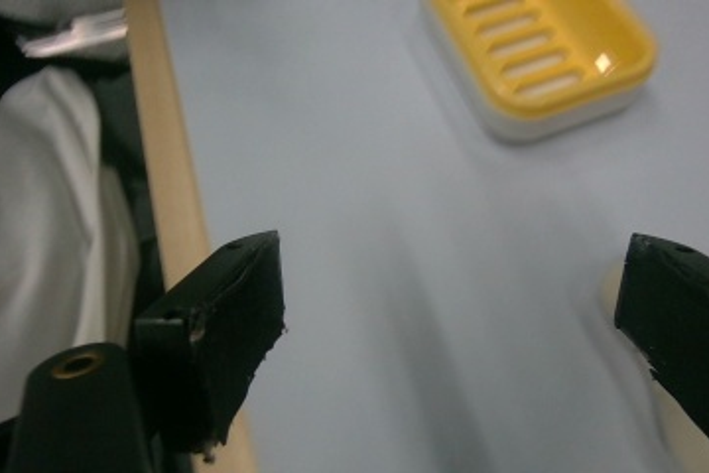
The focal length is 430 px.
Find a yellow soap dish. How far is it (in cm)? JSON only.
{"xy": [554, 56], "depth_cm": 25.4}
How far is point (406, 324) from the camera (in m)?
0.203
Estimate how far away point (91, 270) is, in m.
0.246
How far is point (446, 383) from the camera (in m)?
0.192
